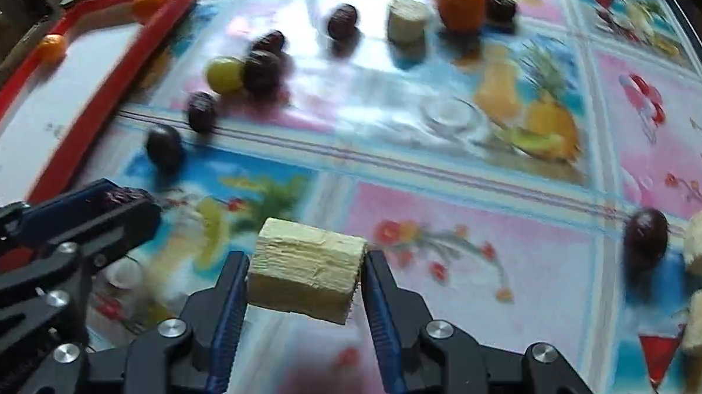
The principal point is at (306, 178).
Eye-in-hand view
Q1. Relative to the camera, what is the 3D location of the pale chunk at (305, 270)? Give three values in cm along the axes x right, y down, z forward.
A1. 0.1, 3.0, 10.6

